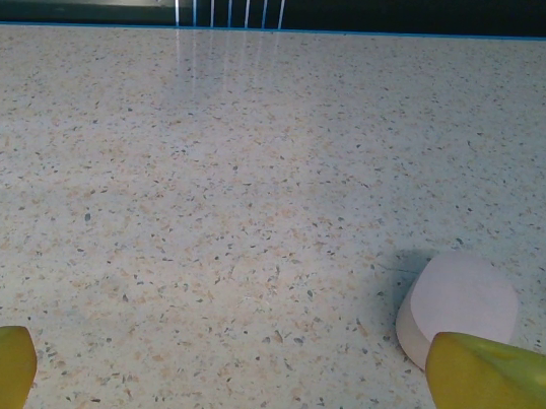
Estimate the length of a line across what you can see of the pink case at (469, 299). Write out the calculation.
Physical span ≈ 5.5 cm
Endpoints: (396, 323), (513, 286)
Span in the image = sqrt((513 - 396)^2 + (323 - 286)^2) = 123 px
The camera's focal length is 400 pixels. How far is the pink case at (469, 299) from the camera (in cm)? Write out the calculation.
Distance = focal length * physical span / span in the image = 400 * 5.5 / 123 = 17.9 cm
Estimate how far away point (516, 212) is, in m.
0.243
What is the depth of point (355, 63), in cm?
36.4
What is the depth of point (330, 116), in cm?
30.2
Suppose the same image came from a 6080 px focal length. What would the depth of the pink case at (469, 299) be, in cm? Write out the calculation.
Distance = focal length * physical span / span in the image = 6080 * 5.5 / 123 = 271.9 cm
